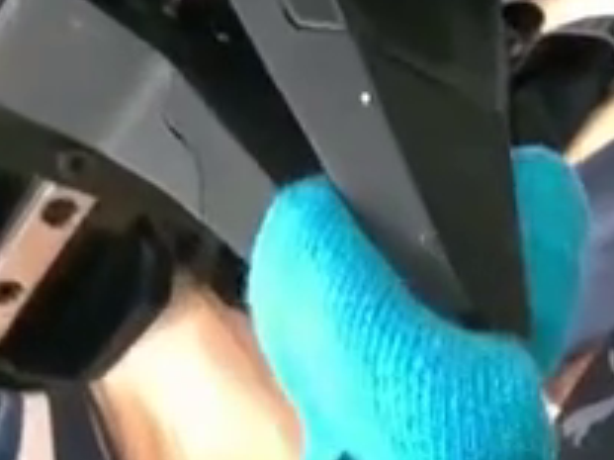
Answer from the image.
<question>Can you see a teal fabric? Return a boolean.</question>
<answer>True</answer>
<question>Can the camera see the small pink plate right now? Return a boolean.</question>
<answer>False</answer>
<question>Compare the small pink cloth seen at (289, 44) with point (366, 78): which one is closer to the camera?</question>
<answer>No small pink cloth in view.</answer>
<question>Judge whether point (271, 238) lies more than 5.2 cm away from the camera. Return a boolean.</question>
<answer>True</answer>
